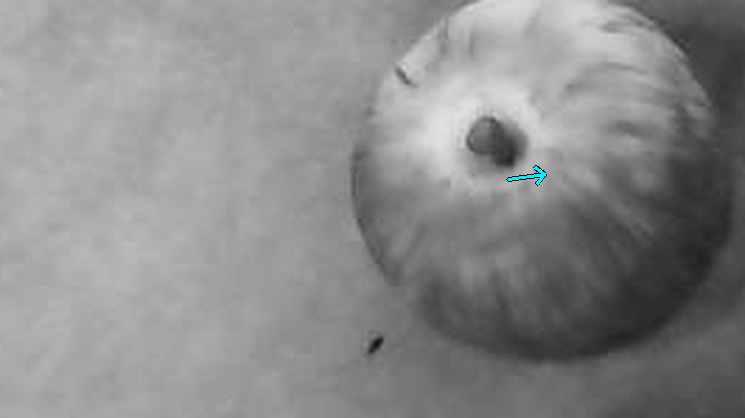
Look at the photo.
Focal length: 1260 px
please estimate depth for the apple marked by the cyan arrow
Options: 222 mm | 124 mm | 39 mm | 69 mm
222 mm

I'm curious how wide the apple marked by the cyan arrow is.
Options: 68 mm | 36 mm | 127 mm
68 mm

